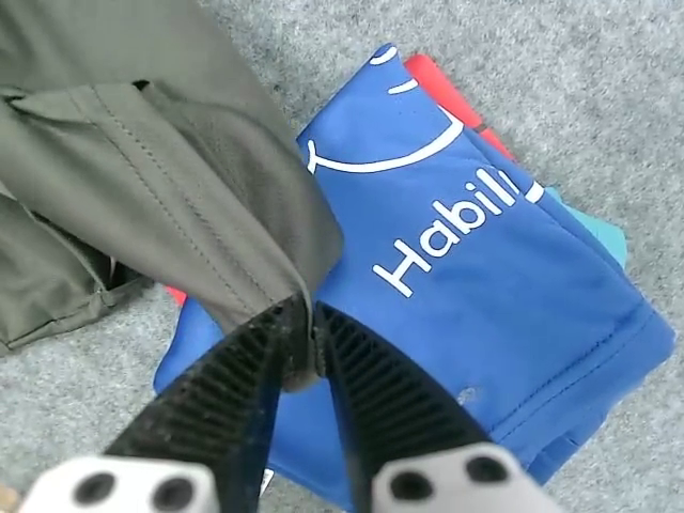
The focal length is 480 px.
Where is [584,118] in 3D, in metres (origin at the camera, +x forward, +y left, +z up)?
(0.227, -0.115, 0.062)

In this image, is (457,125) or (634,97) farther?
(634,97)

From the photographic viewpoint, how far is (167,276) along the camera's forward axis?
0.17m

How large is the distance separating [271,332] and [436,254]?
3.90 inches

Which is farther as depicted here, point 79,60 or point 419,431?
point 79,60

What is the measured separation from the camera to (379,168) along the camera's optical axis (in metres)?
0.18

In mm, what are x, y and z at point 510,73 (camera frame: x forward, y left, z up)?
(217, -77, 79)

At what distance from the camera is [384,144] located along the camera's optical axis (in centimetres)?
18.1

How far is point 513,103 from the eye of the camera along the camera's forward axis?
0.22 metres

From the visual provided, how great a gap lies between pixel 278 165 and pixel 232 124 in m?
0.02

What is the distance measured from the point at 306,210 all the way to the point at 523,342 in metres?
0.10

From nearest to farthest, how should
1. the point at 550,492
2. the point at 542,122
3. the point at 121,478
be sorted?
the point at 121,478
the point at 542,122
the point at 550,492

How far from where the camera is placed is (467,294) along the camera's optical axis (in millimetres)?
198

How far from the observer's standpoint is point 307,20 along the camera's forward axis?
201 millimetres

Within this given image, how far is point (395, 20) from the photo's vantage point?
0.20 meters

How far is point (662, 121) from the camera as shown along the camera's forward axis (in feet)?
0.76

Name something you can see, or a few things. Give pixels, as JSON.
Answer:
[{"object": "light blue-green shirt", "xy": [604, 241]}]

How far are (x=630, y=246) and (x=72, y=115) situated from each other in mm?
264
